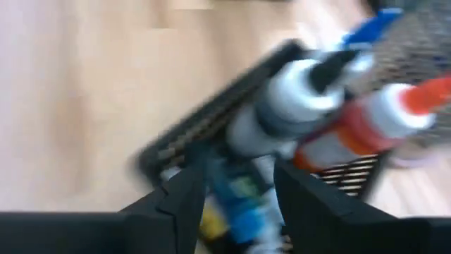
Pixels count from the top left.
**Question:** How far must the end effector travel sideways and vertically to aim directly at the red cap? Tell me briefly.
**Answer:** 85 millimeters right and 33 millimeters up, roughly.

**Question:** How far ahead of your fingertips is the orange-capped bottle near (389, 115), counting only the way the gripper faces? Tell me briefly.
**Answer:** 15 millimeters in the pointing direction.

**Question:** Could you estimate how far the red cap is from the camera? Tell me briefly.
**Answer:** Its depth is about 106 millimeters.

**Question:** Looking at the wrist camera feed, what's the up/down separation between the orange-capped bottle and the gripper's pointing line? Tell me briefly.
**Answer:** 21 millimeters up.

**Question:** left/right distance from the fingertips to the orange-capped bottle
Tell me briefly.
**Answer:** For the orange-capped bottle: 74 millimeters right.

